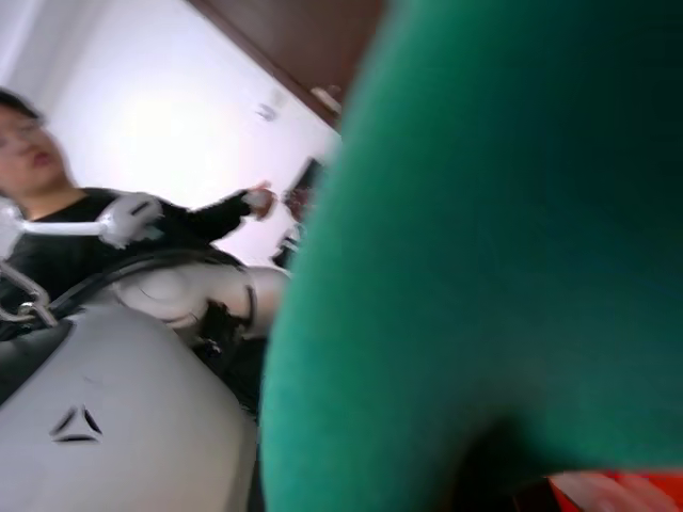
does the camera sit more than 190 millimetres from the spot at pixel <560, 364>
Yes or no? No
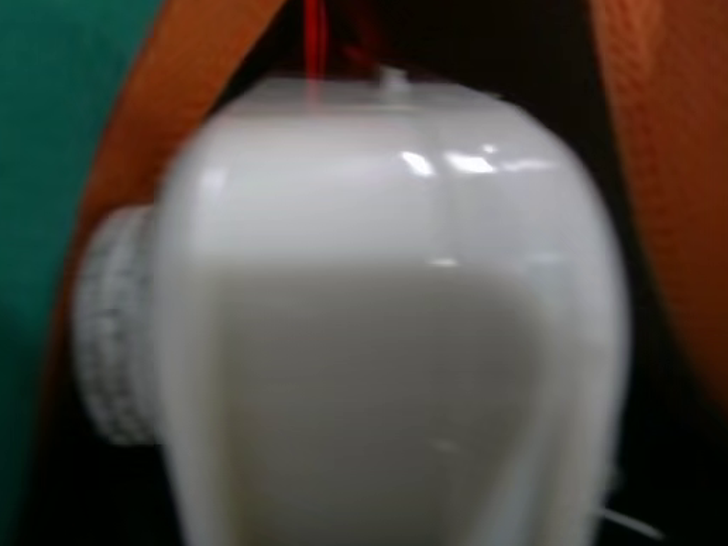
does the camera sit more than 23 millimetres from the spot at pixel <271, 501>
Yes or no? Yes
